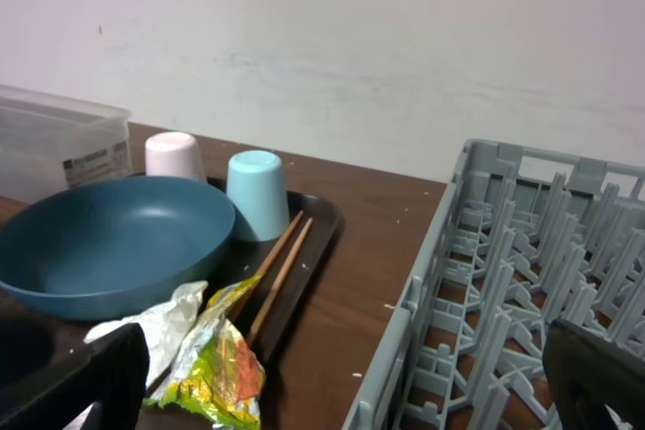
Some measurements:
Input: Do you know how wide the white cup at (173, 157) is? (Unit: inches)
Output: 2.4 inches
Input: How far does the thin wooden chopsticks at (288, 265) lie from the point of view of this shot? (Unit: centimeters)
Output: 38.6 centimeters
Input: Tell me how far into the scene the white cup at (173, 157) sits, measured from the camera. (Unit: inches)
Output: 17.4 inches
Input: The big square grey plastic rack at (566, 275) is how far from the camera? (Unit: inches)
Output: 12.2 inches
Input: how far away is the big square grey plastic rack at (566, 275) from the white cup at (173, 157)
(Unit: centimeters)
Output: 41.3 centimeters
